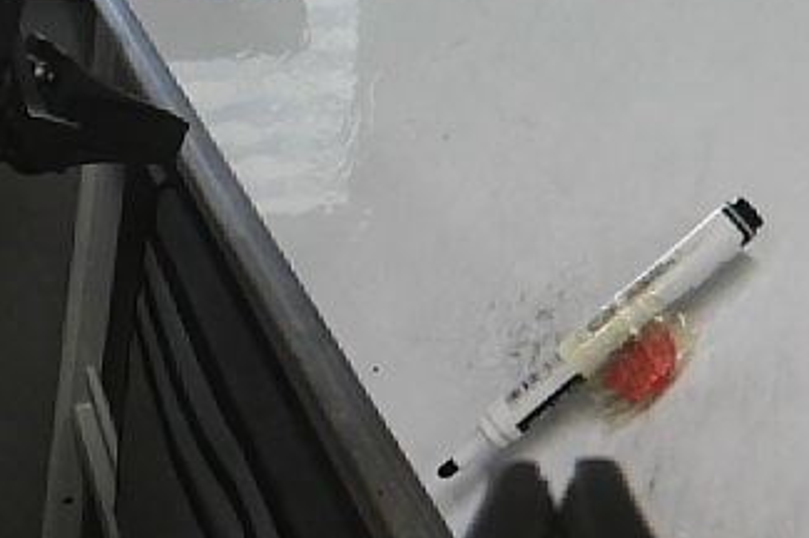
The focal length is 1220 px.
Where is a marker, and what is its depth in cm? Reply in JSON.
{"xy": [735, 222], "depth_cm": 41.3}
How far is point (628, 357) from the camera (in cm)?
42.0
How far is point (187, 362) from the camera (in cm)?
76.5
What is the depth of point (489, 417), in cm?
42.3
